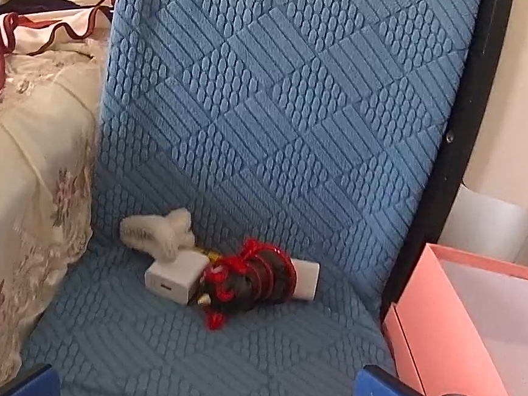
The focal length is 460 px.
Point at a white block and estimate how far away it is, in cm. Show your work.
Location: (305, 280)
Opposite edges: (305, 260), (305, 301)
Size in the image = 301 − 260 = 41 px
True size ≈ 4.8 cm
Depth = focal length × true size ÷ size in the image = 460 × 4.8 ÷ 41 = 53.9 cm
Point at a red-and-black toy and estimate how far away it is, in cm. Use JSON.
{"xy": [252, 280], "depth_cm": 48.6}
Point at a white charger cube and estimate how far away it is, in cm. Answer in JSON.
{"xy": [173, 280], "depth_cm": 48.8}
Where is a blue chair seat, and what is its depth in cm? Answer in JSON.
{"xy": [185, 368], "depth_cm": 43.3}
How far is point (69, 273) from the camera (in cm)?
50.8
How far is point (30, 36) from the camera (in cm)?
59.8
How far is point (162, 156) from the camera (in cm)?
49.6
